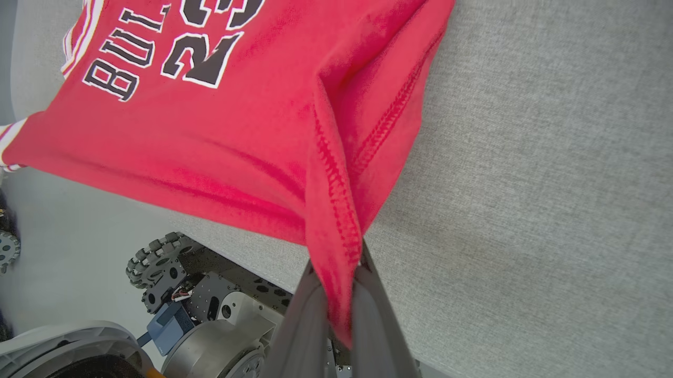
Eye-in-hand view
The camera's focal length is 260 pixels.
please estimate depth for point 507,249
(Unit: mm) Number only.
142
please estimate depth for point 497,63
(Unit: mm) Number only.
137
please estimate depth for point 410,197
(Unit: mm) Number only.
156
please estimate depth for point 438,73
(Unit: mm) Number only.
145
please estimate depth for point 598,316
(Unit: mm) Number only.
128
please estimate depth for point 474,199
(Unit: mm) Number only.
145
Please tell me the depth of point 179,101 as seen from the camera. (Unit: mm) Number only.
192
